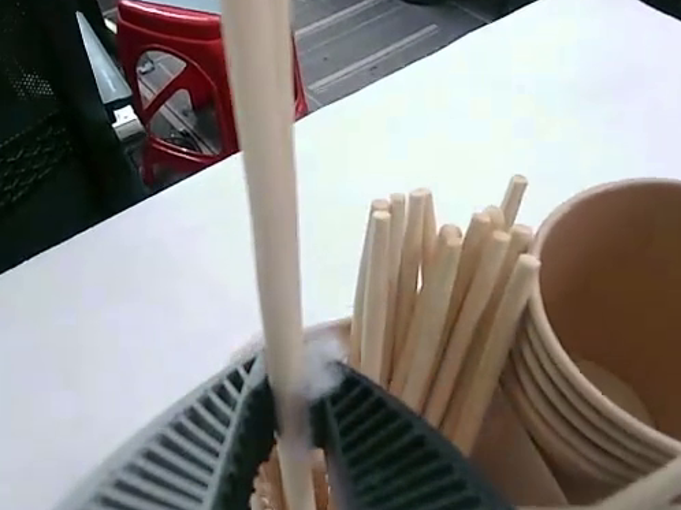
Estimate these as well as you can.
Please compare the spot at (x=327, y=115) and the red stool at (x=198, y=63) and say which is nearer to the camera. the spot at (x=327, y=115)
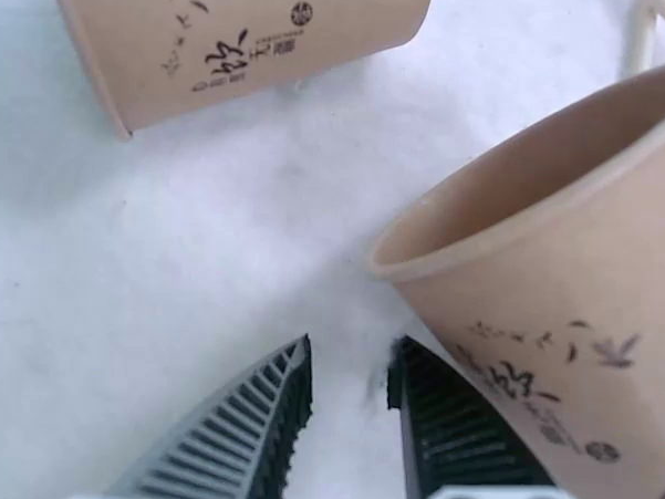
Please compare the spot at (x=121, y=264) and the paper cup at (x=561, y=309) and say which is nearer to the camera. the paper cup at (x=561, y=309)
